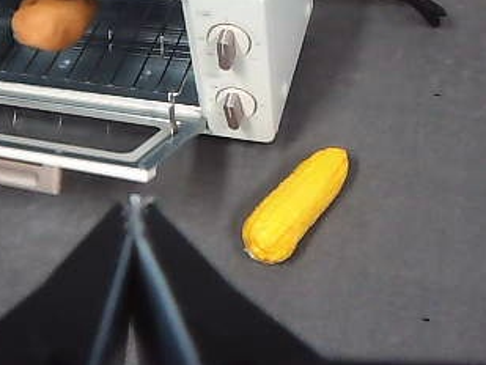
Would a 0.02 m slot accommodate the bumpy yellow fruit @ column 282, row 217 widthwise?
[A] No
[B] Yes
A

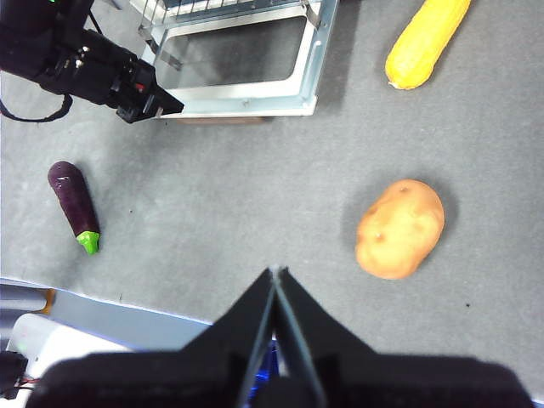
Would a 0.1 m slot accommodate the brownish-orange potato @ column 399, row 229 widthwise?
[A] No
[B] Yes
B

